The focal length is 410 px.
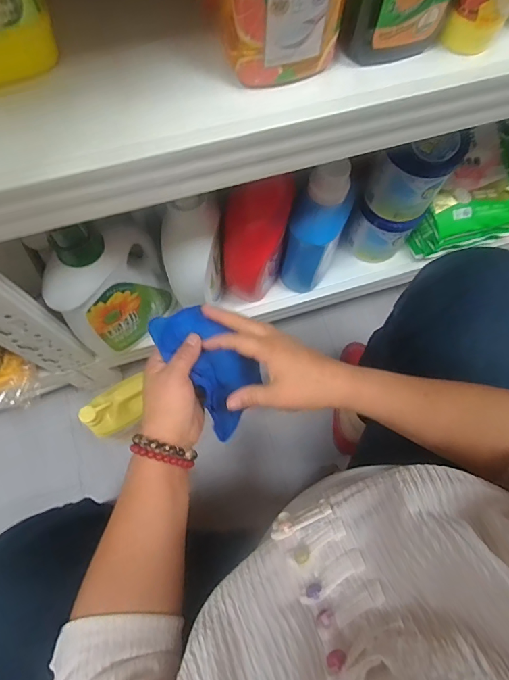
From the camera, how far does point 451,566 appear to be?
230 millimetres

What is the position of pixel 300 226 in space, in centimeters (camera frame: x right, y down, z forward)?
(7.0, -17.3, 62.5)

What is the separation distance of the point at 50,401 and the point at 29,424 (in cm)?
7.1

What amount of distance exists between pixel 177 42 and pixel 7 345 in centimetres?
43.5

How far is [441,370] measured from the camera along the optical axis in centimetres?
52.9

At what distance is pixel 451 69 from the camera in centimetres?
38.2

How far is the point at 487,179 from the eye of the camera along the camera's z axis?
73.5 centimetres

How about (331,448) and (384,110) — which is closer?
(384,110)

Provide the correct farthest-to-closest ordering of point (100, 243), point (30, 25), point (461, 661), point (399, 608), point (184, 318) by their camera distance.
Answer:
point (100, 243) → point (184, 318) → point (30, 25) → point (399, 608) → point (461, 661)

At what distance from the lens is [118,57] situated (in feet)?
1.25

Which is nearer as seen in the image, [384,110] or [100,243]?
[384,110]

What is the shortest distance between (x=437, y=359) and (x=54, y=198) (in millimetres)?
482

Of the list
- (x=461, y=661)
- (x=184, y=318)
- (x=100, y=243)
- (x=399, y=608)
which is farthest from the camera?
(x=100, y=243)

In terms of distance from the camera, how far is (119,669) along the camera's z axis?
318 mm

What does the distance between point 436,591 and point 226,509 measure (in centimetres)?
61.7

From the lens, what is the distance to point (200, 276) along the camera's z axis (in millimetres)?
596

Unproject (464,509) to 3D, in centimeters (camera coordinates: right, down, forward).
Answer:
(14.6, 11.8, 28.5)

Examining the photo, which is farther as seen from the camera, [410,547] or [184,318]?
[184,318]

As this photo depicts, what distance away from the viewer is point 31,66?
1.142ft

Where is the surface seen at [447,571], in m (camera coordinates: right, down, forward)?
(0.110, 0.132, 0.233)

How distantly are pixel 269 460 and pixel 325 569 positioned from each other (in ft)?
1.88

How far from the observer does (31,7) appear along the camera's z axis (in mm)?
315

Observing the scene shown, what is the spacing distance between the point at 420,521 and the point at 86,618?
281 mm
